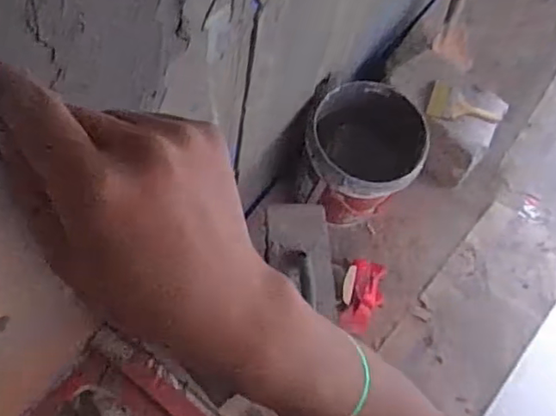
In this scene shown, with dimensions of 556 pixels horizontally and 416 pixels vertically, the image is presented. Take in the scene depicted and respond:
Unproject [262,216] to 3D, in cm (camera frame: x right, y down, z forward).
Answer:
(-4.1, 2.0, 140.1)

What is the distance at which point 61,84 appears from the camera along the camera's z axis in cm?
56.7

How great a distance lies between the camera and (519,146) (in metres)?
1.93

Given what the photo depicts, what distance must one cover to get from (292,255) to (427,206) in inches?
26.60

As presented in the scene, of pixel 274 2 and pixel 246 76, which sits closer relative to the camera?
pixel 274 2

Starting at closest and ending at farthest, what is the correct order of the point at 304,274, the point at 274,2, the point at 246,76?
1. the point at 274,2
2. the point at 246,76
3. the point at 304,274

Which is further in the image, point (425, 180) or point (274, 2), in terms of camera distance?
point (425, 180)

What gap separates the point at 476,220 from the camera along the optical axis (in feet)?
6.06

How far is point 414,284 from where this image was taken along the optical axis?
172.4cm

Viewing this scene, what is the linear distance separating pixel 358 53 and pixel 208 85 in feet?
3.47

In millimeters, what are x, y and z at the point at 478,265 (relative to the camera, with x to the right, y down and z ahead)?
(587, 168, 1787)

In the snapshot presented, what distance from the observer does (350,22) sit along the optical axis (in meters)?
1.42

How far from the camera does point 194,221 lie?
239 mm

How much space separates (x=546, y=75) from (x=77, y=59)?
6.105 ft

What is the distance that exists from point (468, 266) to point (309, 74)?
0.79 metres

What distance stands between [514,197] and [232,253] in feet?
5.86

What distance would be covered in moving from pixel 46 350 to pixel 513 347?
1.28 meters

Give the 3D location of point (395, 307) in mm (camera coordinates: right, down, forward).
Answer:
(334, 286, 1721)

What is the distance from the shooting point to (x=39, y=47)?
51.0cm

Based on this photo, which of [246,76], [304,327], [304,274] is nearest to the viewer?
[304,327]

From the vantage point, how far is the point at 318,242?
132.9cm

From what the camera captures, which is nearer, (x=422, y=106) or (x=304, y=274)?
(x=304, y=274)

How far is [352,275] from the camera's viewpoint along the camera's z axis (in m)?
1.65
